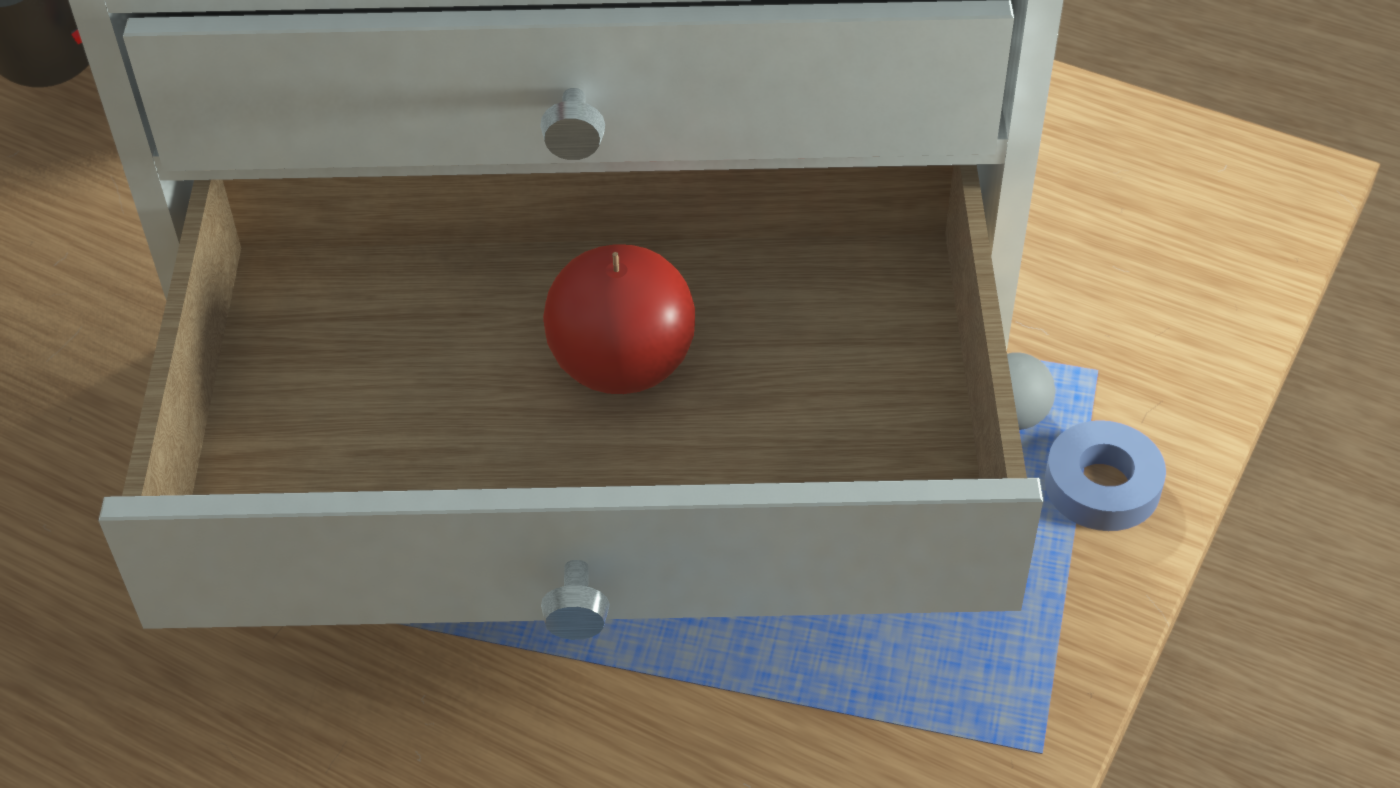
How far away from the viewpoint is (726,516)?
769mm

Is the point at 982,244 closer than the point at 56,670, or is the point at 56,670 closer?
the point at 982,244

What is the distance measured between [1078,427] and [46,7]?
70.9 centimetres

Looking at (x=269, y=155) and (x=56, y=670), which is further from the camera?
(x=56, y=670)

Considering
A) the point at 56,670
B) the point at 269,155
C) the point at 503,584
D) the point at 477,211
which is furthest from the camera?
the point at 56,670

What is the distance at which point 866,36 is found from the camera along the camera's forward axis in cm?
81.7

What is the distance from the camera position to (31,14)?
1.239 metres

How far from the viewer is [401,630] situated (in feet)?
3.521

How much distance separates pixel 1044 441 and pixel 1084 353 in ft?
0.259

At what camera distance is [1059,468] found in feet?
3.664

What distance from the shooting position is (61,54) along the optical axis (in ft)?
4.220

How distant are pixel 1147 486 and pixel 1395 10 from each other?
195.2cm

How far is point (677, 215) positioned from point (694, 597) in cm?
22.9

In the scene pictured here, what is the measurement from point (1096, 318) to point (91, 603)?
0.633m

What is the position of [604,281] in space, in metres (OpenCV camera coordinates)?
(-0.043, -0.051, 0.864)

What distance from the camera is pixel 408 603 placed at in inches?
31.96

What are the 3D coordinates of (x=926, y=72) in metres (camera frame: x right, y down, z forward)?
(0.098, -0.139, 0.832)

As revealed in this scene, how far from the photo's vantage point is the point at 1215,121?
134.1cm

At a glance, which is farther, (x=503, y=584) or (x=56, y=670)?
(x=56, y=670)

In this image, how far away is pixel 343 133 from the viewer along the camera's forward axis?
854 millimetres

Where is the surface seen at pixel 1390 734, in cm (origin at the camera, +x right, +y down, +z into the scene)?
(72.5, 35.7, 201.7)

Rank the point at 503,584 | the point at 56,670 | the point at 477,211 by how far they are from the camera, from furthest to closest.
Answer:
the point at 56,670, the point at 477,211, the point at 503,584

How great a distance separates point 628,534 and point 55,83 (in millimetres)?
723
